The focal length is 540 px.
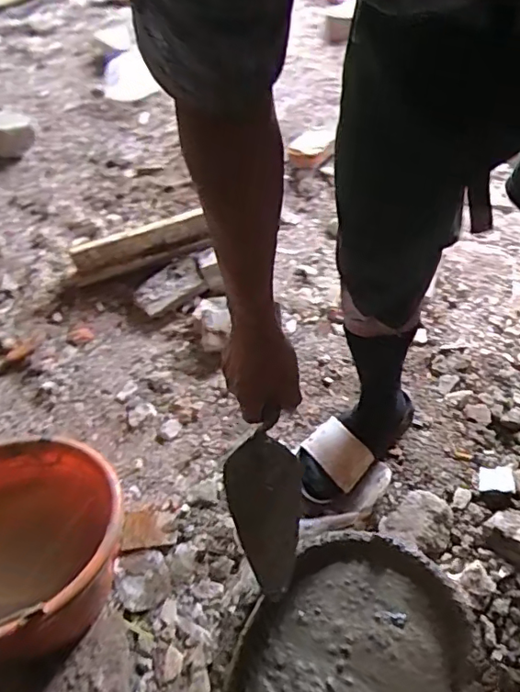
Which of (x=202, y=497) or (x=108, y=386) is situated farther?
(x=108, y=386)

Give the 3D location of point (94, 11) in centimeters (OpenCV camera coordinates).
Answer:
(-70.0, -142.1, 231.9)

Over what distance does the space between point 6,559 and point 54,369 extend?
37.8cm

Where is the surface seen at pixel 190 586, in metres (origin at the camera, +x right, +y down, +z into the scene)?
(-0.099, 0.350, 0.785)

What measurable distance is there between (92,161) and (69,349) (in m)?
0.710

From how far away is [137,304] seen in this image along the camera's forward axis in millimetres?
1128

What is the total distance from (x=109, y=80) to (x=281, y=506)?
63.40 inches

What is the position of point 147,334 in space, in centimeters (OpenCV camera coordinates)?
(-22.6, -2.3, 109.9)

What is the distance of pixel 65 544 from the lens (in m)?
0.854

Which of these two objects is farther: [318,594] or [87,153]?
[87,153]

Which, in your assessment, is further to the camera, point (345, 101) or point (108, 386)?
point (108, 386)

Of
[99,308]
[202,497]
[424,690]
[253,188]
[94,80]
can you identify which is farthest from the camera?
[94,80]

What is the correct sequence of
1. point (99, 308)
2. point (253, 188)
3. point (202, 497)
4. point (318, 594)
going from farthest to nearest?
point (99, 308)
point (202, 497)
point (318, 594)
point (253, 188)

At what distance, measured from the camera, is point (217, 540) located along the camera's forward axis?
0.821m

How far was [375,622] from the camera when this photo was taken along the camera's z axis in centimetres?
57.7

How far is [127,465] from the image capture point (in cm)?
92.0

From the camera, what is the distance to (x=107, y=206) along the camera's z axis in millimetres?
1379

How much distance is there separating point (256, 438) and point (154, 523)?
348mm

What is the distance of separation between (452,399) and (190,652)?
59.1 cm

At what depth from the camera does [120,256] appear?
1155 millimetres

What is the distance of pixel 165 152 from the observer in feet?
5.120

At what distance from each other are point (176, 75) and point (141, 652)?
0.712 m

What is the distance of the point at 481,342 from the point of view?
102.6 cm
